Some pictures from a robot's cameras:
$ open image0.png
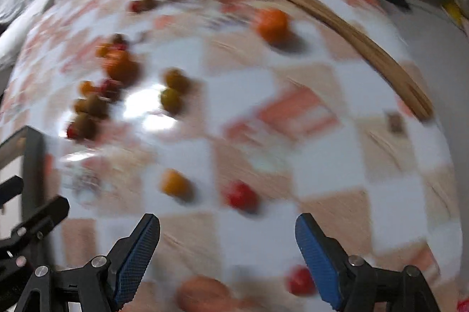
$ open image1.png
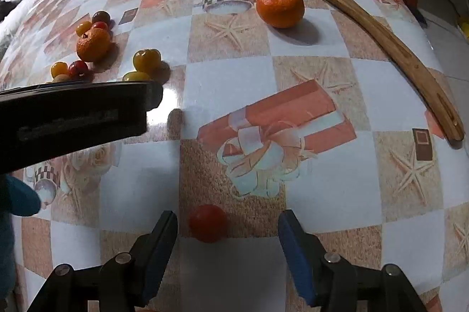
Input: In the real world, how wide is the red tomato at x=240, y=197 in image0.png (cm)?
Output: Around 2.0 centimeters, I'd say.
